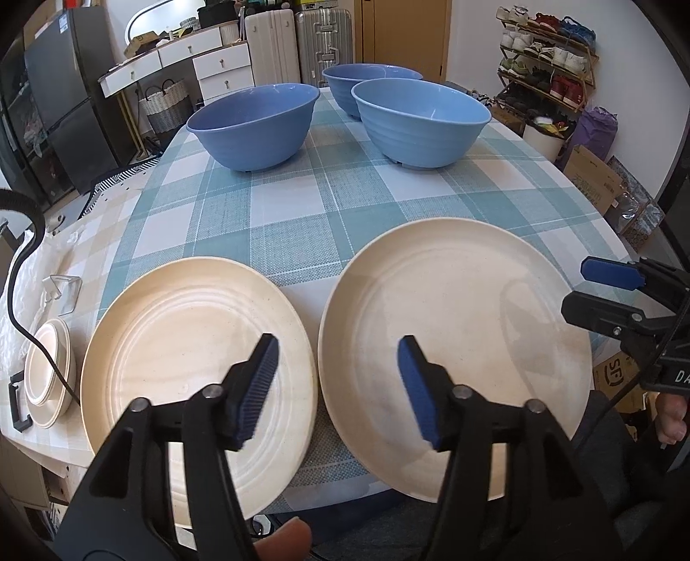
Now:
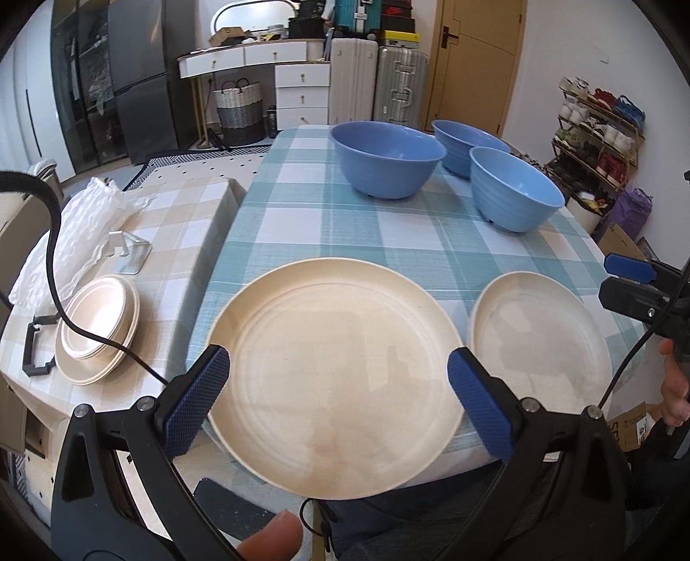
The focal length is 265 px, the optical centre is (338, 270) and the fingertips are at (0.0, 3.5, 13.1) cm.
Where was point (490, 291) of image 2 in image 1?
[368, 256]
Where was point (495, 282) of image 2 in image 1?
[374, 243]
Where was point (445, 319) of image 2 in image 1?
[287, 308]
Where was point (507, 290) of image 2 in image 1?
[404, 248]
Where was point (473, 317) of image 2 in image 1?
[332, 296]
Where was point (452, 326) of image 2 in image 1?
[295, 315]
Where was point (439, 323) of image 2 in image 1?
[281, 314]
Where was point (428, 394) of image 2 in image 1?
[271, 408]
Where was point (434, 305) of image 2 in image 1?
[275, 293]
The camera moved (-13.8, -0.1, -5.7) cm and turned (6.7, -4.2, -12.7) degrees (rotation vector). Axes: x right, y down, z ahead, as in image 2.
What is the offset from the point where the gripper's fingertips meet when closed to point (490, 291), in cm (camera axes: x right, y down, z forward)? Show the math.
Same point in image 1: (368, 256)
Lens distortion: too large to triangulate
Estimated depth ≈ 26.3 cm
Right of the camera ≈ 17.2 cm
Down from the camera ≈ 2.4 cm
From the fingertips = (right, down, depth) − fingertips = (17.2, 2.4, 26.3) − (0.0, 3.5, 13.1) = (17.2, -1.1, 13.2) cm
Between the fingers? no
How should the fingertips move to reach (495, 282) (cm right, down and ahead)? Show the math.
Same point in image 1: (374, 243)
Lens distortion: too large to triangulate
Estimated depth ≈ 26.5 cm
Right of the camera ≈ 17.9 cm
Down from the camera ≈ 1.4 cm
From the fingertips = (right, down, depth) − fingertips = (17.9, 1.4, 26.5) − (0.0, 3.5, 13.1) = (17.9, -2.1, 13.4) cm
Between the fingers? no
